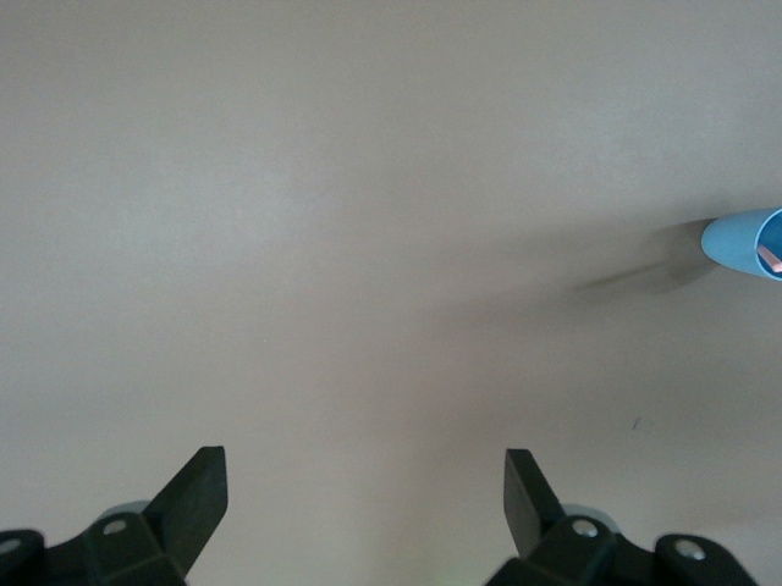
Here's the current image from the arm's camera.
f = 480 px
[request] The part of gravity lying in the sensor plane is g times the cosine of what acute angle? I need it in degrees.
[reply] 80
